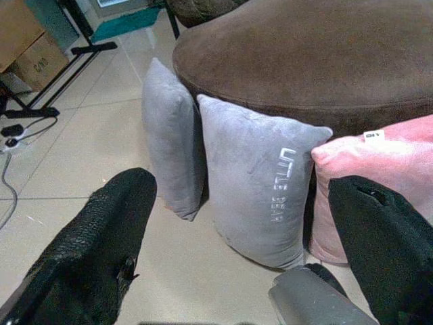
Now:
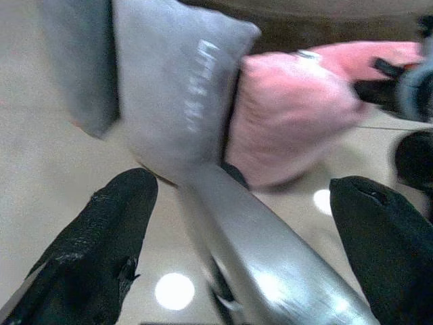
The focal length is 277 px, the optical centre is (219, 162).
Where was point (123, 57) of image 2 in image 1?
[211, 161]
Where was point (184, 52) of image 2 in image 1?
[266, 158]
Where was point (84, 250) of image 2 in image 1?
on the gripper
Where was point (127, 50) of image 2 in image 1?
[215, 156]
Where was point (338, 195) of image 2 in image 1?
on the gripper
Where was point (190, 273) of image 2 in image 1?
out of view
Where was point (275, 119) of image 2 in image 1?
hidden
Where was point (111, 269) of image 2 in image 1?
on the gripper
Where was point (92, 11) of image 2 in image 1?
[184, 126]
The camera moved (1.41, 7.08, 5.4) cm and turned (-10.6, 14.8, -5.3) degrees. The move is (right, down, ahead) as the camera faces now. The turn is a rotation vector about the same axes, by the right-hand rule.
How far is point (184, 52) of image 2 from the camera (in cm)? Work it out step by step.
In image 1: (266, 158)
Lens distortion: small
With the camera's turn undone = (266, 158) rotated by (10.6, -14.8, 5.3) degrees = (197, 107)
Parallax in y = 107 - 52 = 55 px
Pixels from centre = 107 - 162 = -55 px
Depth = (focal length · move down - pixels from centre · move ahead) / parallax = (277 · 7.08 - (-55) · 5.4) / 55 = (1961.16 - (-297)) / 55 = 2258.16 / 55 = 41.1 cm
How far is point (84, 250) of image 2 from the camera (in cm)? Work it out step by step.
In image 1: it moves with the camera, so can't triangulate
Depth ≈ 5.8 cm
